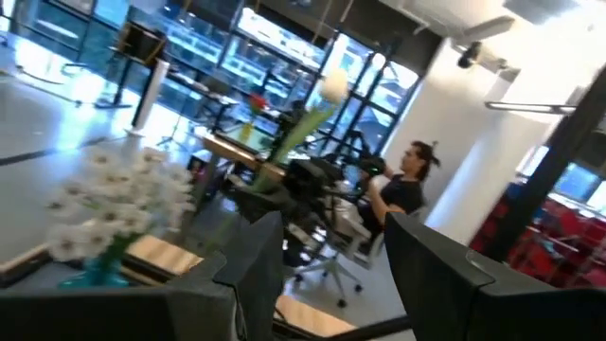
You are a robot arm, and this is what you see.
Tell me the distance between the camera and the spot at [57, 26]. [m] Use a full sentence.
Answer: Relative to the camera, the spot at [57, 26] sits at a depth of 4.00 meters.
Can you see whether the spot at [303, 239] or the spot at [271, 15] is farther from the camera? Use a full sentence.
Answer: Of the spot at [303, 239] and the spot at [271, 15], the more remote from the camera is the spot at [271, 15].
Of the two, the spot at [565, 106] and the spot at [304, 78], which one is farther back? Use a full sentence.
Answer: Of the spot at [565, 106] and the spot at [304, 78], the one with the larger depth is the spot at [304, 78].
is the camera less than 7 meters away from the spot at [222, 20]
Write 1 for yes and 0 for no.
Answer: 1
